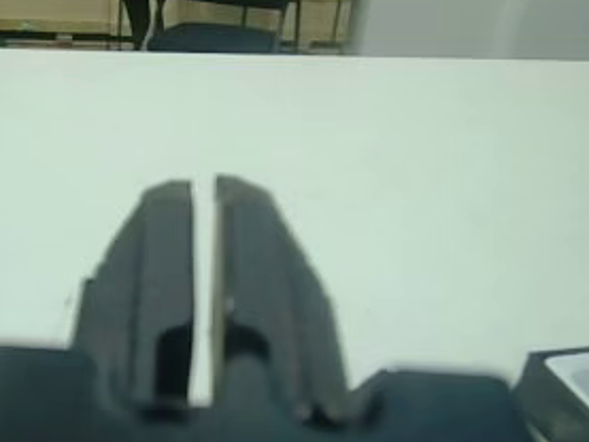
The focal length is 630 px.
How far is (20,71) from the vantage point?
569 millimetres

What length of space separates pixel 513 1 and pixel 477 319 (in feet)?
8.900

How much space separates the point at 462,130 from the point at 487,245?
199 mm

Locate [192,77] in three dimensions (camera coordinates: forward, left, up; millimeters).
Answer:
(602, 98, 139)

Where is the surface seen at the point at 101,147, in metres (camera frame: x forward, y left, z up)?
(0.410, 0.130, 0.050)

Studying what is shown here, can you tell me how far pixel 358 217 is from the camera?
356 millimetres

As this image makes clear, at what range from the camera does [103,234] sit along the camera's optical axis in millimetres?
306

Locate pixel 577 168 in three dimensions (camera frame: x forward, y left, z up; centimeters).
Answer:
(46.4, -19.0, 3.5)

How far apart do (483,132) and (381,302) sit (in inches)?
11.16

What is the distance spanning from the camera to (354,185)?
15.63 inches

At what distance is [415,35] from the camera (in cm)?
273.8

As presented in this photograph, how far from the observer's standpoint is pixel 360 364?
0.241m

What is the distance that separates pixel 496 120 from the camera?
0.559 m

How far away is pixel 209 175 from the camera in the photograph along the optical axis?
389 mm

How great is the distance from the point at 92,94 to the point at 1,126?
0.106 m

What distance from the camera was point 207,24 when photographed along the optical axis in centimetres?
246.4
